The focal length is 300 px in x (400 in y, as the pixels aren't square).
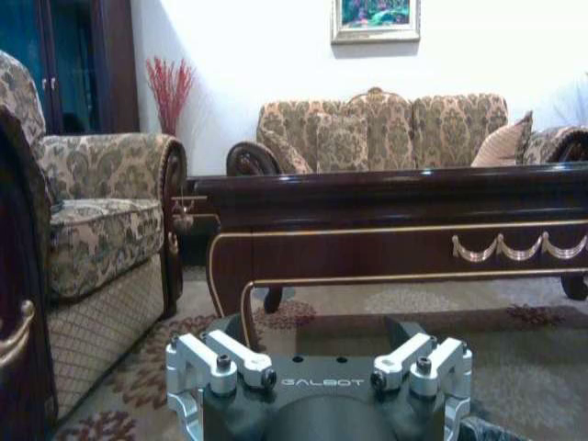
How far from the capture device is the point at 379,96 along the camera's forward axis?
2485 mm

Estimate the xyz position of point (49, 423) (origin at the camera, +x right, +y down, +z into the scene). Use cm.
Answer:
(-61.3, 36.9, 73.1)

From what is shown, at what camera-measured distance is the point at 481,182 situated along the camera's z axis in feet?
2.282

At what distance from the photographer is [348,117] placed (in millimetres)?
2366

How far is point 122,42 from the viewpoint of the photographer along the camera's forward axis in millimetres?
2491

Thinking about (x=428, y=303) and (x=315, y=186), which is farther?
(x=428, y=303)

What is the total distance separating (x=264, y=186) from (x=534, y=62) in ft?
9.787

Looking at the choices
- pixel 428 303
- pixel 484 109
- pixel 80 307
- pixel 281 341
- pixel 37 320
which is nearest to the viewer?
pixel 37 320

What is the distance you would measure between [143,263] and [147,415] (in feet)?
1.496

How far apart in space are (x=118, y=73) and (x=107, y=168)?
1.511m

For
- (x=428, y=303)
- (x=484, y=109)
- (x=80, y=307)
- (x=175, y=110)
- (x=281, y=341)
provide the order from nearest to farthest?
(x=80, y=307), (x=281, y=341), (x=428, y=303), (x=484, y=109), (x=175, y=110)

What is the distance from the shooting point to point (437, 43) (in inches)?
102.40

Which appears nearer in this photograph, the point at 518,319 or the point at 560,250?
the point at 560,250

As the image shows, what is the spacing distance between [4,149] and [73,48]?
2.338 meters

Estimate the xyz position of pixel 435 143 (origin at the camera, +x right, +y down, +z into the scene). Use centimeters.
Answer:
(110.1, -47.9, 238.0)

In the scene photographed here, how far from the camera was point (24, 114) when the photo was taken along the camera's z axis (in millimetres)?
1307

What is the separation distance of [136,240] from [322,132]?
5.171ft

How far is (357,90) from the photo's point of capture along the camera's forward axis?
2.673 meters

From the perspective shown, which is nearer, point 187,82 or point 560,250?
point 560,250

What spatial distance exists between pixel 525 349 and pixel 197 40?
280.5 cm

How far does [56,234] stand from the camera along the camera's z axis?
74.0 centimetres

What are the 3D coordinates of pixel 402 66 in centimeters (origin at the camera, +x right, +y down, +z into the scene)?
(92.8, -104.3, 263.7)

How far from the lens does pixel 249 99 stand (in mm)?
2686
